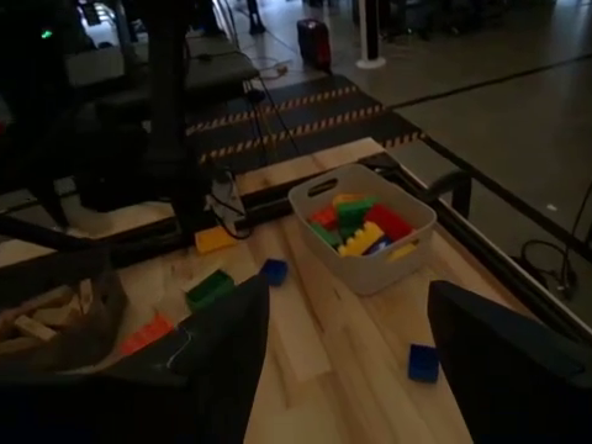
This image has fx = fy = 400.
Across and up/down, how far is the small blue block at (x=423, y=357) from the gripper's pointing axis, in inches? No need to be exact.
Shift 4 in to the right and 9 in down.
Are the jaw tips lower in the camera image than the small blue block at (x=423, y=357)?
No.
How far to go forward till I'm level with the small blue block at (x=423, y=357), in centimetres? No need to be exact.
That'd be 26 cm.
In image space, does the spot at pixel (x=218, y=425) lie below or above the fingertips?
The spot at pixel (x=218, y=425) appears below the fingertips in the picture.
